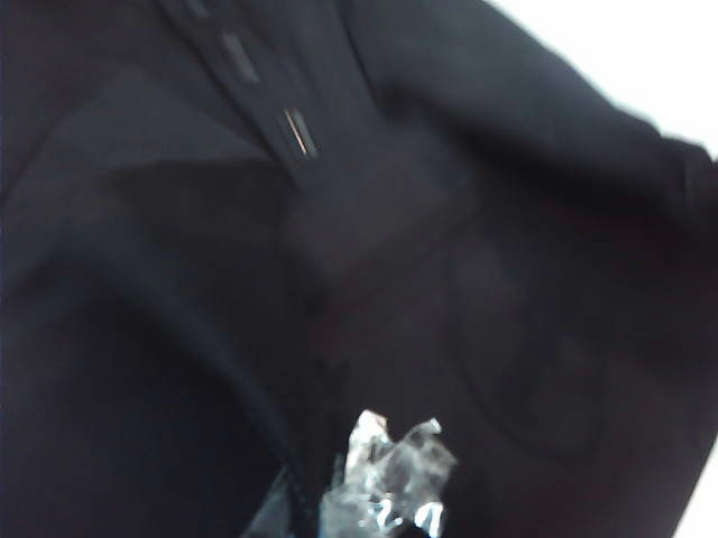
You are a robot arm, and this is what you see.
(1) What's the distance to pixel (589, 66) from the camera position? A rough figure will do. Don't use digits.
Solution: Thirteen inches.
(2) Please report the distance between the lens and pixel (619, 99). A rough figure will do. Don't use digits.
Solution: Thirteen inches.
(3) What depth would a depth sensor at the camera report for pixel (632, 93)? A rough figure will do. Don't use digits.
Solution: Fourteen inches.
